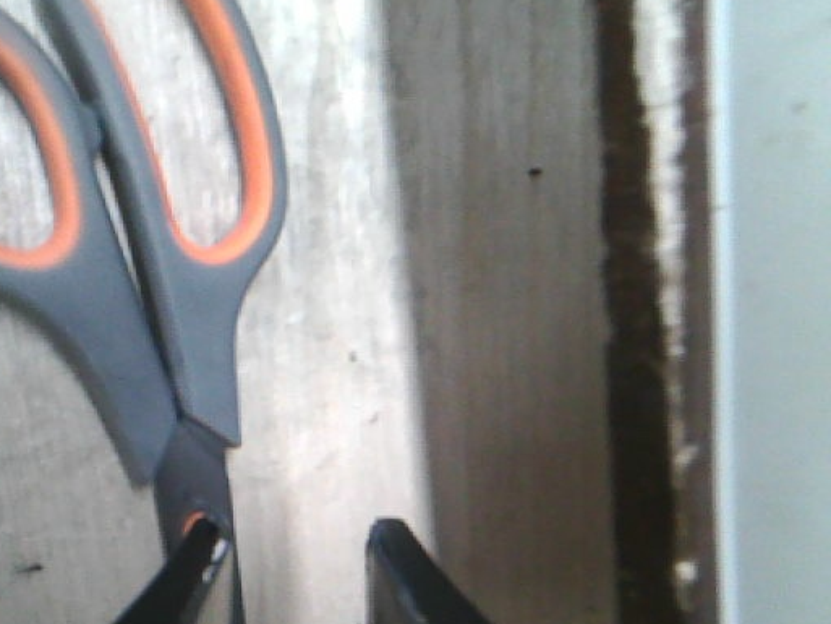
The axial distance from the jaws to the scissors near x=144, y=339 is 5.1 centimeters.
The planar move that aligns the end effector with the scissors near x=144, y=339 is 3.4 centimeters left and 1.9 centimeters up.
